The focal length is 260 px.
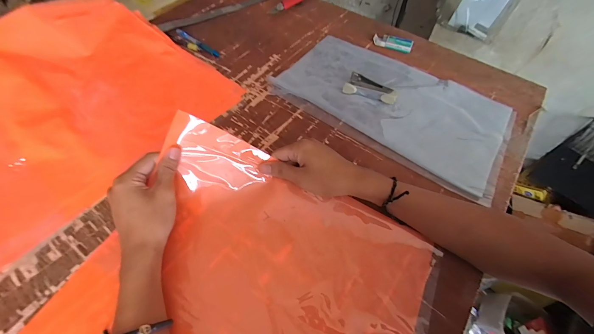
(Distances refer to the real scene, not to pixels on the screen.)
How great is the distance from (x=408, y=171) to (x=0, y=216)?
1.793 ft

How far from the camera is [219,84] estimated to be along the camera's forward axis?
48.0 centimetres

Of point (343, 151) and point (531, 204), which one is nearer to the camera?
point (343, 151)

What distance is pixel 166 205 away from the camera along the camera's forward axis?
0.982ft

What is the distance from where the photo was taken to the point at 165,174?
31.0cm

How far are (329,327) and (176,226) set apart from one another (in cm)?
21.9

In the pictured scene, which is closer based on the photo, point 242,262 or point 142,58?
point 242,262

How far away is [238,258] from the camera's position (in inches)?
12.50

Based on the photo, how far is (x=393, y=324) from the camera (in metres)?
0.28

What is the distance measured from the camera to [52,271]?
30.7 cm

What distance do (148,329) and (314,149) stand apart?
0.24 m

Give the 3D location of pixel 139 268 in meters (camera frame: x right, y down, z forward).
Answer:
(-0.154, 0.100, 0.259)

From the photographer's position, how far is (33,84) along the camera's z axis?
0.44 metres

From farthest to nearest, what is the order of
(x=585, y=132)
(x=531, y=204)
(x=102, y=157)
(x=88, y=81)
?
(x=531, y=204), (x=585, y=132), (x=88, y=81), (x=102, y=157)

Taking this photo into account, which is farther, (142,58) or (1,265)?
(142,58)

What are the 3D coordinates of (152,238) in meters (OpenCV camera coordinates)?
(-0.151, 0.075, 0.276)

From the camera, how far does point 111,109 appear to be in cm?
43.6

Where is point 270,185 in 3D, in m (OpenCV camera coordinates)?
(-0.035, 0.025, 0.353)

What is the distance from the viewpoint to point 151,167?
31.1 cm

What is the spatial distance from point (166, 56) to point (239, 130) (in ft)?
0.78

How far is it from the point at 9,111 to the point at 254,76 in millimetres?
388

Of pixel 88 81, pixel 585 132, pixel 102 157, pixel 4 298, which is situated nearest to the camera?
pixel 4 298

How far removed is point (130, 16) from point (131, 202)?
47.9cm
